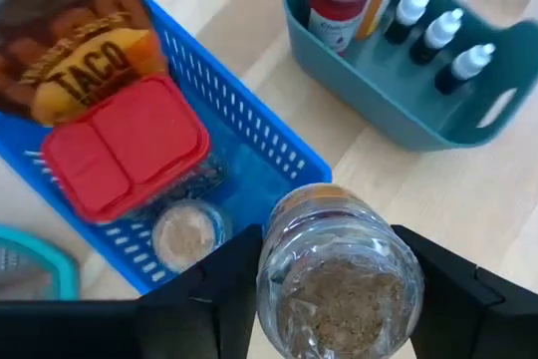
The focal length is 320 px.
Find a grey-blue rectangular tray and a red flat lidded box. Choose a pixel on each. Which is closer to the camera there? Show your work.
Grey-blue rectangular tray: pixel (430, 101), depth ~ 24.5 cm
Red flat lidded box: pixel (128, 151), depth ~ 14.1 cm
Comparison: 14.1 < 24.5
Closer: red flat lidded box
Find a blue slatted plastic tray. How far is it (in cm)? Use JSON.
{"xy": [272, 151], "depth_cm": 20.3}
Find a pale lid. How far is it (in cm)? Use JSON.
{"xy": [182, 235], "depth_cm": 15.9}
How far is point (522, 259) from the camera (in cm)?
23.7
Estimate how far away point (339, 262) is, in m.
0.068
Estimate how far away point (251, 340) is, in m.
0.215
